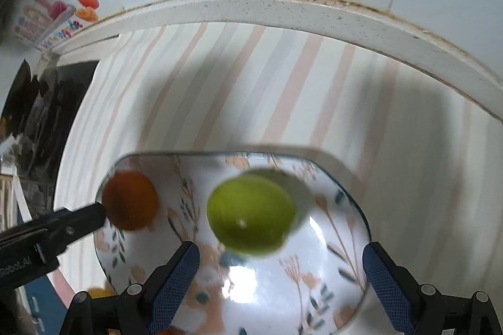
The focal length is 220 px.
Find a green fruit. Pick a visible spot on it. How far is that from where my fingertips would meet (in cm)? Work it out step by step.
Where the fingertips would meet: at (282, 244), depth ≈ 12.9 cm
Green fruit: at (251, 214), depth ≈ 12.2 cm
Forward = object depth - fingertip depth = 12.2 - 12.9 = -0.7 cm
Right of the fingertips ≈ -1.8 cm
Down from the fingertips ≈ -2.0 cm
Total distance = sqrt(forward^2 + right^2 + down^2) = sqrt((-0.7)^2 + (-1.8)^2 + (-2.0)^2) = 2.8 cm
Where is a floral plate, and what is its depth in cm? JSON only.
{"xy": [282, 302], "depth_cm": 16.0}
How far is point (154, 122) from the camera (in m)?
0.204
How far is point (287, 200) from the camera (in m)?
0.132
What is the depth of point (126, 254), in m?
0.186
